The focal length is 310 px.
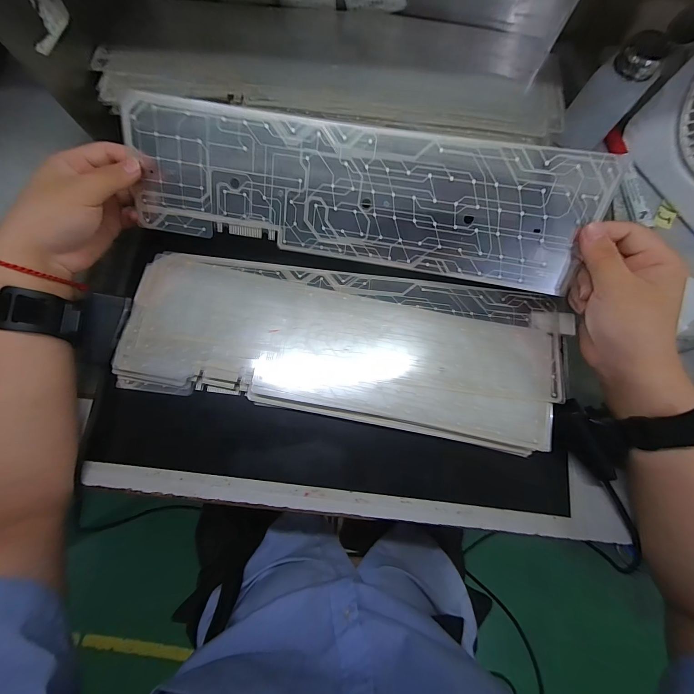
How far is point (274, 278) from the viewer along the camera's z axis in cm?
31.9

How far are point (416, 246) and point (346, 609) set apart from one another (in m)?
0.359

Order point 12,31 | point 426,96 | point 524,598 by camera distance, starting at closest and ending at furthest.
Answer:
point 12,31 < point 426,96 < point 524,598

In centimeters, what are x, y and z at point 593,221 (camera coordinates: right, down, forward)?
(20.4, -10.4, 25.3)

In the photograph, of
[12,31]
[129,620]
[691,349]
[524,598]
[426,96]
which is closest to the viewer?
[12,31]

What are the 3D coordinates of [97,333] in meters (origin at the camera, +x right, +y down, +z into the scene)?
(-0.237, -0.013, 0.292)

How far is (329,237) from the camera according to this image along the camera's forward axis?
30.0 cm

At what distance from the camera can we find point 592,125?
34.2cm

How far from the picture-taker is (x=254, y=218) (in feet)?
0.980

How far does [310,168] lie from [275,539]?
0.475 metres

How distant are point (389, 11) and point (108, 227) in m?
0.368

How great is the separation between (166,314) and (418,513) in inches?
12.47

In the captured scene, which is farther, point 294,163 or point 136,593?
point 136,593

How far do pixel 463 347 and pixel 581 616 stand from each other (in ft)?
3.742

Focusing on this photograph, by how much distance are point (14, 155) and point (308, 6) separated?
418 mm

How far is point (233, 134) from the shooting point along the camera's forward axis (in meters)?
0.271

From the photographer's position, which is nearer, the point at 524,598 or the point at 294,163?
the point at 294,163

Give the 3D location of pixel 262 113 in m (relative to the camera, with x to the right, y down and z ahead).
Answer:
(-0.074, -0.206, 0.270)

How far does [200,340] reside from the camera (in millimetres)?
304

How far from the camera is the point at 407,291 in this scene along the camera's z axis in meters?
0.318

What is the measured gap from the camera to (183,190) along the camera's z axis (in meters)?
0.289

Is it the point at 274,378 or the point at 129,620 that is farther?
the point at 129,620

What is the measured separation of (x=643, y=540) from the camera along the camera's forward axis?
27.8 centimetres
